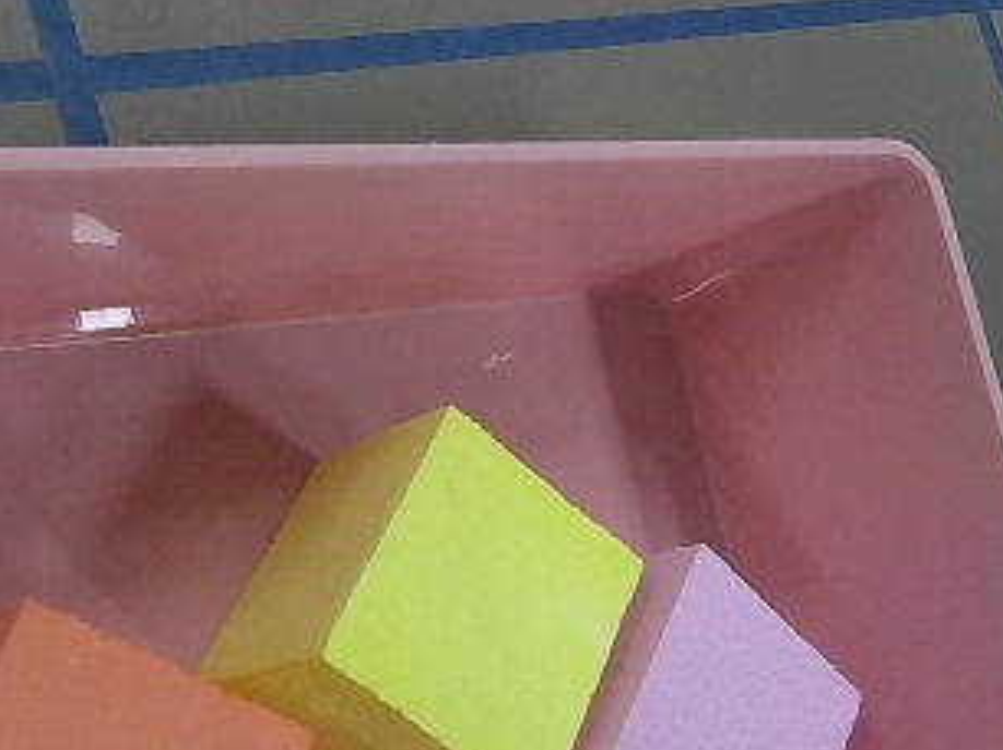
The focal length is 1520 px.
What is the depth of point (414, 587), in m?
0.310
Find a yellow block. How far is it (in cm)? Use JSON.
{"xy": [431, 607], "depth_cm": 31.1}
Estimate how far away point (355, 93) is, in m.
0.418
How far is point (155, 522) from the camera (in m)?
0.341
